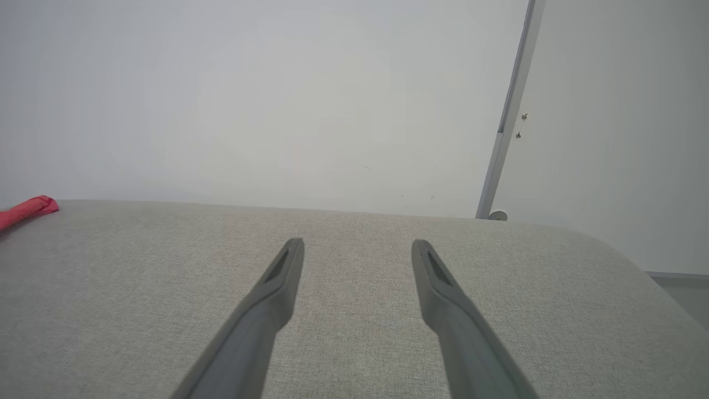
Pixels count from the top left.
- How far are the surface at 200,24 and the surface at 176,85 from each other? Roughly is fine.
- About 0.13m
- I want to know how far the surface at 200,24 is from the camera. Roughly is fine.
- About 0.47m
- Which is at less depth: the surface at 250,306 or the surface at 606,65?
- The surface at 250,306
- Please report the distance between the lens and the surface at 613,172. Roughly is fine.
- About 0.58m
- which one is more distant the surface at 176,85 or the surface at 532,291
- The surface at 176,85
- How far is the surface at 360,63 from where the picture was taken? Roughly is fine.
- About 0.48m
- What's the distance between the surface at 250,306 and the surface at 613,172? Roughly is fine.
- About 0.79m
